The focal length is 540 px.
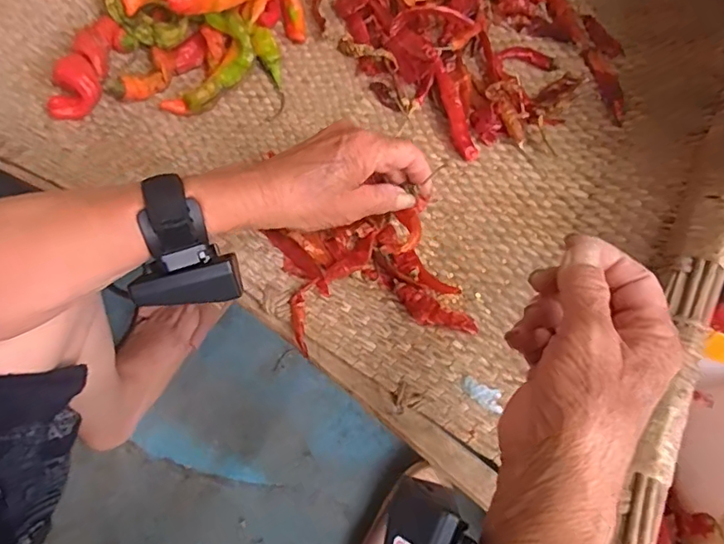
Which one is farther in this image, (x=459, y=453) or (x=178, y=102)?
(x=178, y=102)

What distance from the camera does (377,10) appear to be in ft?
1.76

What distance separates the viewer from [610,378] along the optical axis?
225 millimetres

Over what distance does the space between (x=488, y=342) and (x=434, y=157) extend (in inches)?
6.85

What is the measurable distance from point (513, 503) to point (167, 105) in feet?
1.34

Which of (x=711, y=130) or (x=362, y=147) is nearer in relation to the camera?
(x=362, y=147)

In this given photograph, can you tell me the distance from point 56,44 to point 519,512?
0.50 m

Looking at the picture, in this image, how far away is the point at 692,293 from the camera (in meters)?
0.37

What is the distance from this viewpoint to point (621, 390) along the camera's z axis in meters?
0.23

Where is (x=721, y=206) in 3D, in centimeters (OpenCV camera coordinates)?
(25.9, -4.7, 39.1)

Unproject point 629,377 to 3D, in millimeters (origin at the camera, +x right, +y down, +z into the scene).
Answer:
(113, 45, 230)

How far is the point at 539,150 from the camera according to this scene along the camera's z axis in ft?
1.64

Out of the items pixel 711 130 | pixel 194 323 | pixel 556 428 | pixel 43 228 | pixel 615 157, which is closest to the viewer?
pixel 556 428

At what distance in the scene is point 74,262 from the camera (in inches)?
11.69

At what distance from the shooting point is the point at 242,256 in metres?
0.40

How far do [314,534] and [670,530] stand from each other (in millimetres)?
408

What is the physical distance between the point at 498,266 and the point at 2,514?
399mm

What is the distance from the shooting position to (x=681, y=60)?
1.659ft

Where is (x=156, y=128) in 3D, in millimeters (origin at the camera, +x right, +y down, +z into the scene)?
(-179, -125, 463)

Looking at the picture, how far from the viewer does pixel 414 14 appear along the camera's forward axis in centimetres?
51.2

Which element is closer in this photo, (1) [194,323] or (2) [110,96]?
(2) [110,96]

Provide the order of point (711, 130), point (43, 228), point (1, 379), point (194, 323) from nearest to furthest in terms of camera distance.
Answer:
point (43, 228), point (1, 379), point (711, 130), point (194, 323)

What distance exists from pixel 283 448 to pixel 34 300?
0.50m
